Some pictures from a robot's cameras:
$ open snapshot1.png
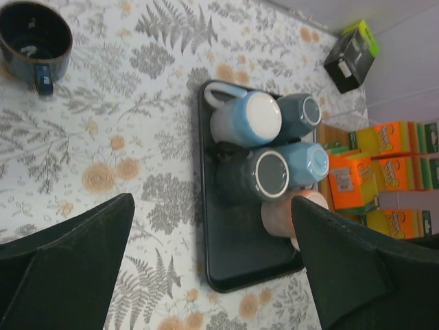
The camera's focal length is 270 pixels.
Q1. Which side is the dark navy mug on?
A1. left

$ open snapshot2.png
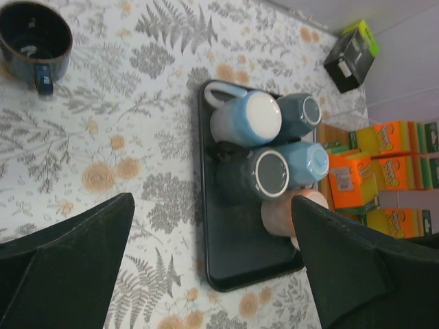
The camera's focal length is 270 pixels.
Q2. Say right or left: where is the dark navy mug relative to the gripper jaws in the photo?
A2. left

